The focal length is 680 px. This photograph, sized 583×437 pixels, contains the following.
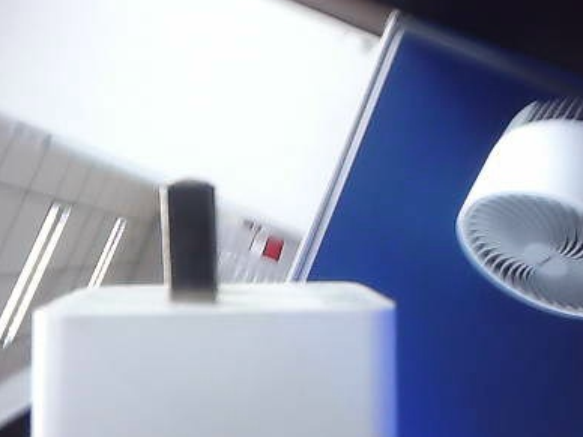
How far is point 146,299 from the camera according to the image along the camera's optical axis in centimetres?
9.0

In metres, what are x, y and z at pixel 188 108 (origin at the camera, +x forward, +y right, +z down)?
(1.651, -0.250, -0.267)

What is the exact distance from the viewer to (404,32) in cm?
76.6

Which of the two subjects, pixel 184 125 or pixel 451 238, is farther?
pixel 184 125

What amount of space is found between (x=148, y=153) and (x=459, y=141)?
1.034 m

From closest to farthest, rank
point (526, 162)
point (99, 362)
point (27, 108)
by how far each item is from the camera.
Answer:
point (99, 362) → point (526, 162) → point (27, 108)

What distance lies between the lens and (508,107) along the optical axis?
763mm

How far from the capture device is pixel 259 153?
5.427ft

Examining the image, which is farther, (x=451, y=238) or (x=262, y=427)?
(x=451, y=238)

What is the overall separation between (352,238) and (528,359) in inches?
8.97

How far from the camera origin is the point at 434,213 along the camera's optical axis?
0.751 metres

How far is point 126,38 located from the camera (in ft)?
5.420

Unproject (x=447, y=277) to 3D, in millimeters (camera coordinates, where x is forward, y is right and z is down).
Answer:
(746, 169, 64)

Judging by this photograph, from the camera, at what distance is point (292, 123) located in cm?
166.2

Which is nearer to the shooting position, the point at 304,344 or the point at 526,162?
the point at 304,344

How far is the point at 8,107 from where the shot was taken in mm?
1624

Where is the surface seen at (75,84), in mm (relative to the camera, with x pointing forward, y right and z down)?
(1637, -519, -322)

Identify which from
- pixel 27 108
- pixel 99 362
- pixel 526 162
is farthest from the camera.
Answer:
pixel 27 108

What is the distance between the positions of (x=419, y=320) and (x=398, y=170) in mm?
165

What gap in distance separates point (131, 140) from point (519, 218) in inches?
46.60

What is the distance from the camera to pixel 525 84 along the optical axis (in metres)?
0.765

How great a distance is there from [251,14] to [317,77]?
0.229 m

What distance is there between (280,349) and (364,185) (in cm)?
67.4
